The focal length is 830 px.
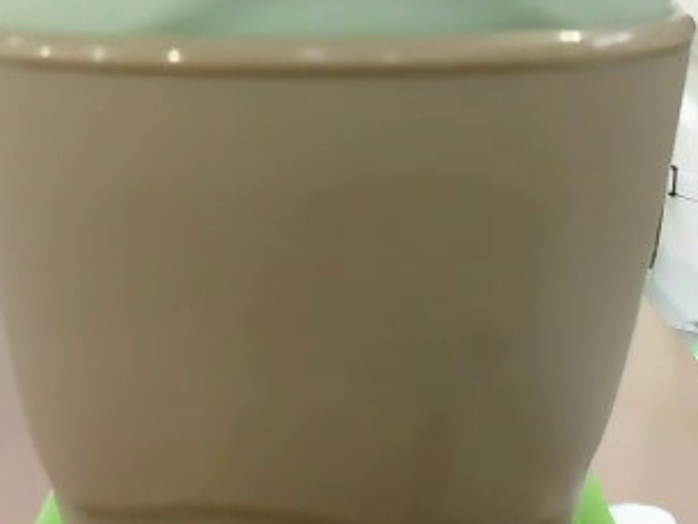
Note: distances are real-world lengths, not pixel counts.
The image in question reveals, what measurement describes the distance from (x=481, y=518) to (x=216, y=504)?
1.01 inches

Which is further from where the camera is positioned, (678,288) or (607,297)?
(678,288)

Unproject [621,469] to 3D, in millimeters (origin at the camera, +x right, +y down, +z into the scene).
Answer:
(153, 116, 441)

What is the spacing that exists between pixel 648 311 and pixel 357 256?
61.9 centimetres

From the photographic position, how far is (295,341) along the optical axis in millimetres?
64

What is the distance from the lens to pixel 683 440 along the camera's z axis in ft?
1.52

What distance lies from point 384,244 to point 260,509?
2.9cm

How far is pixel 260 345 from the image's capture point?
6.4 cm

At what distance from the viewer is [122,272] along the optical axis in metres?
0.06

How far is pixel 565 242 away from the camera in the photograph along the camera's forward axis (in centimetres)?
6.6

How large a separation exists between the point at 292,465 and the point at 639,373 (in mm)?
518

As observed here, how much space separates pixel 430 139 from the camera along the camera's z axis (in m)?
0.06

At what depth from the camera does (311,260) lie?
6.1cm

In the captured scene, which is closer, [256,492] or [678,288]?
[256,492]

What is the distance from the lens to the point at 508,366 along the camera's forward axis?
0.07m

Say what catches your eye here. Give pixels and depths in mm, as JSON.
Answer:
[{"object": "tan cup", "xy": [315, 327], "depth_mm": 64}]

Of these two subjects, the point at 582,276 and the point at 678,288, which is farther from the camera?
the point at 678,288

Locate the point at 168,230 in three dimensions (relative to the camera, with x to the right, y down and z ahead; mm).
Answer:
(-13, -2, 60)
